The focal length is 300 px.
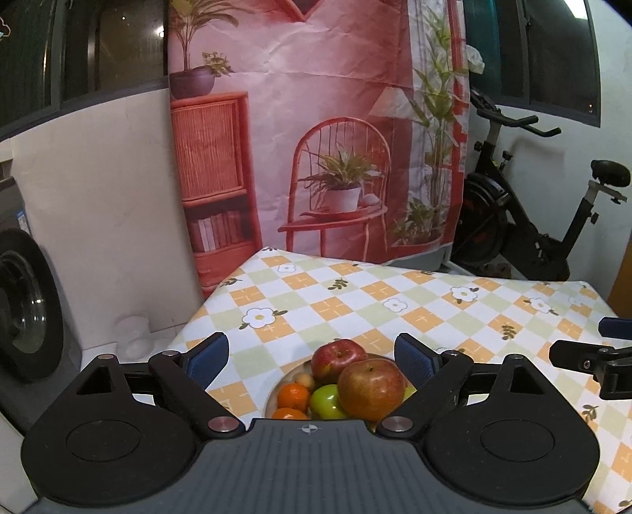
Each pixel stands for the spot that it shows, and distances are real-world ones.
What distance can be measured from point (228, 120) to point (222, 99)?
6.2 centimetres

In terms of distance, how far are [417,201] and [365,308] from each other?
843 millimetres

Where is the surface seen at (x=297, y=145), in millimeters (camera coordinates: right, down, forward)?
(-39, -367, 840)

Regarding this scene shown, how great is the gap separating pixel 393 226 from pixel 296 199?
46.0 centimetres

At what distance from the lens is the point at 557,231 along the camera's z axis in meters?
1.12

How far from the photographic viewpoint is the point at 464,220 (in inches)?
54.99

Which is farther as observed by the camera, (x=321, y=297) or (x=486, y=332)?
(x=321, y=297)

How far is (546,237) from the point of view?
3.068ft

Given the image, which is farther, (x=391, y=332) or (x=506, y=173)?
(x=506, y=173)

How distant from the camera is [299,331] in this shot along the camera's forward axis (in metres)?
0.45

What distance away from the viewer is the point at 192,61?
58.8cm

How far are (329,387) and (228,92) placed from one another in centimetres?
74.4

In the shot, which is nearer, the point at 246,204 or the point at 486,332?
the point at 486,332

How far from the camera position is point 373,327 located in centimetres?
45.3

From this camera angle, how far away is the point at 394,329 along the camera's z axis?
447mm

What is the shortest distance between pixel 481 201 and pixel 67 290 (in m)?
1.92

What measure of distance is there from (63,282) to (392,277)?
1190 millimetres

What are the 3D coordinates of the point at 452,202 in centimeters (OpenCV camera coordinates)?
(67.7, -30.9, 127.4)

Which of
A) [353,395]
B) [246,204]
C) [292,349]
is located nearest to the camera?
[353,395]

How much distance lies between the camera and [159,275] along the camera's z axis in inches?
41.93

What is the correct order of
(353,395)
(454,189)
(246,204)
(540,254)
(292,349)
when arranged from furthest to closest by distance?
(454,189) → (540,254) → (246,204) → (292,349) → (353,395)

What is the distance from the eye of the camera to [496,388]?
0.218 feet

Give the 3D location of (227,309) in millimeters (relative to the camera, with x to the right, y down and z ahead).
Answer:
(-145, 75, 502)
